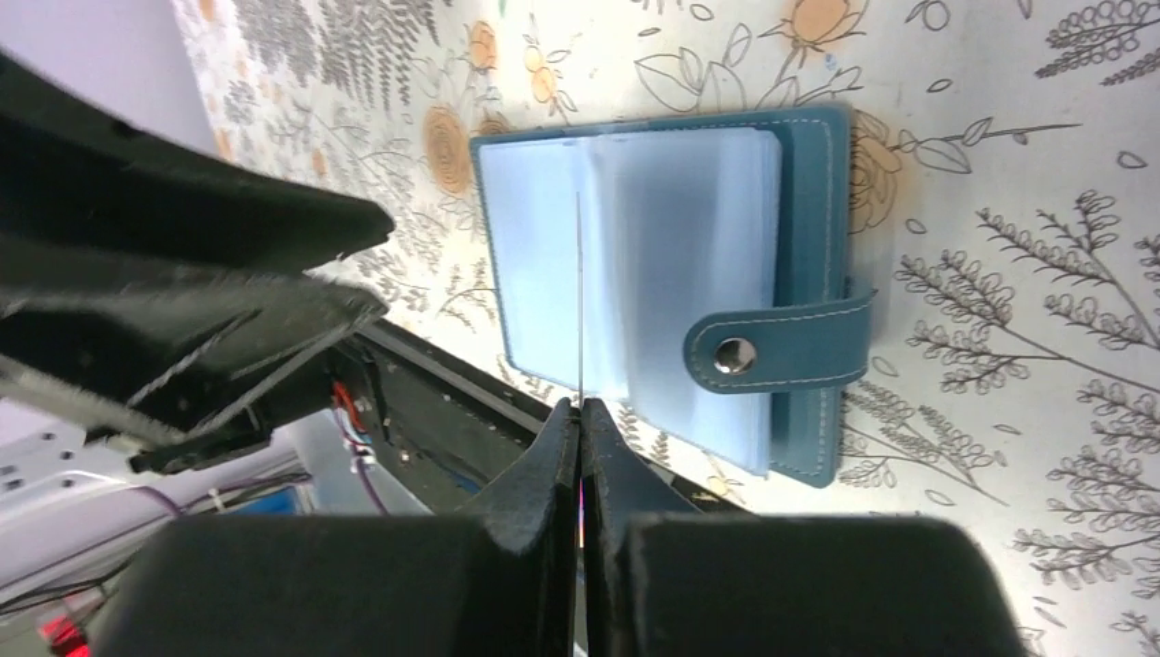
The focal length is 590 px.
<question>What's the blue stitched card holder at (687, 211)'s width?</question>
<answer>About 9.7 cm</answer>
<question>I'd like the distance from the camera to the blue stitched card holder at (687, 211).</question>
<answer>About 16.3 cm</answer>
